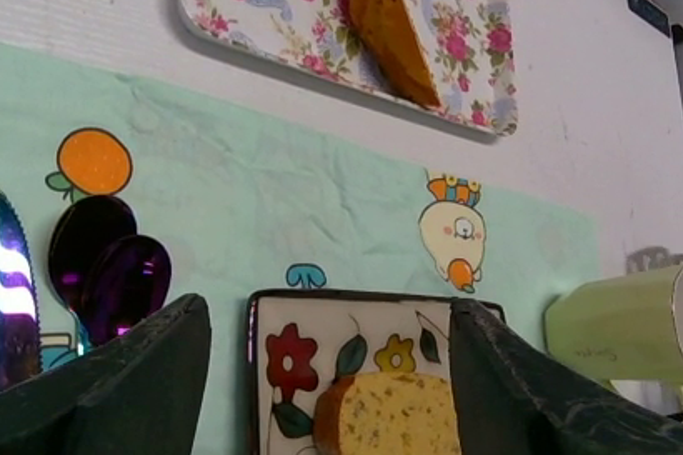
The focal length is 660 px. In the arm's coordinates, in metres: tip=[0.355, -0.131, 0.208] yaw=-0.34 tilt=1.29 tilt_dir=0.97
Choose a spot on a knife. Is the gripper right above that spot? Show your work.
Knife: at (17, 330)
Going straight down, the gripper lands at: (53, 373)
Error right in the image ≈ -0.017 m
Error up in the image ≈ 0.016 m
Image right, in the arm's axes = (cos(yaw), sin(yaw)) = (cos(-0.34), sin(-0.34)) = (0.943, -0.333)
Image up, in the arm's axes = (-sin(yaw), cos(yaw)) = (0.333, 0.943)
Move = error right × image right + error up × image up = -0.017 × (0.943, -0.333) + 0.016 × (0.333, 0.943) = (-0.011, 0.021) m
Target = tip + move = (0.355, -0.131) + (-0.011, 0.021) = (0.344, -0.110) m
Length of the move = √((-0.011)² + 0.021²) = 0.024 m
Lined up (within 0.02 m)? 0.024 ≥ 0.02, so no
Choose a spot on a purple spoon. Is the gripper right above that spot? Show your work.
Purple spoon: at (127, 285)
Going straight down, the gripper lands at: (53, 373)
Error right in the image ≈ 0.019 m
Error up in the image ≈ 0.037 m
Image right, in the arm's axes = (cos(yaw), sin(yaw)) = (cos(-0.34), sin(-0.34)) = (0.943, -0.333)
Image up, in the arm's axes = (-sin(yaw), cos(yaw)) = (0.333, 0.943)
Move = error right × image right + error up × image up = 0.019 × (0.943, -0.333) + 0.037 × (0.333, 0.943) = (0.030, 0.029) m
Target = tip + move = (0.355, -0.131) + (0.030, 0.029) = (0.385, -0.102) m
Length of the move = √(0.030² + 0.029²) = 0.042 m
Lined up (within 0.02 m)? 0.042 ≥ 0.02, so no
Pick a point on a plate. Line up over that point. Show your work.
Plate: at (284, 15)
Going straight down, the gripper lands at: (53, 373)
Error right in the image ≈ 0.102 m
Error up in the image ≈ 0.225 m
Image right, in the arm's axes = (cos(yaw), sin(yaw)) = (cos(-0.34), sin(-0.34)) = (0.943, -0.333)
Image up, in the arm's axes = (-sin(yaw), cos(yaw)) = (0.333, 0.943)
Move = error right × image right + error up × image up = 0.102 × (0.943, -0.333) + 0.225 × (0.333, 0.943) = (0.171, 0.178) m
Target = tip + move = (0.355, -0.131) + (0.171, 0.178) = (0.526, 0.047) m
Length of the move = √(0.171² + 0.178²) = 0.247 m
Lined up already (within 0.02 m)? 0.247 ≥ 0.02, so no
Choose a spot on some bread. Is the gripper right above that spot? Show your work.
Bread: at (387, 435)
Going straight down, the gripper lands at: (53, 373)
Error right in the image ≈ 0.170 m
Error up in the image ≈ -0.025 m
Image right, in the arm's axes = (cos(yaw), sin(yaw)) = (cos(-0.34), sin(-0.34)) = (0.943, -0.333)
Image up, in the arm's axes = (-sin(yaw), cos(yaw)) = (0.333, 0.943)
Move = error right × image right + error up × image up = 0.170 × (0.943, -0.333) + (-0.025) × (0.333, 0.943) = (0.152, -0.080) m
Target = tip + move = (0.355, -0.131) + (0.152, -0.080) = (0.507, -0.211) m
Length of the move = √(0.152² + (-0.080)²) = 0.172 m
Lined up (within 0.02 m)? 0.172 ≥ 0.02, so no
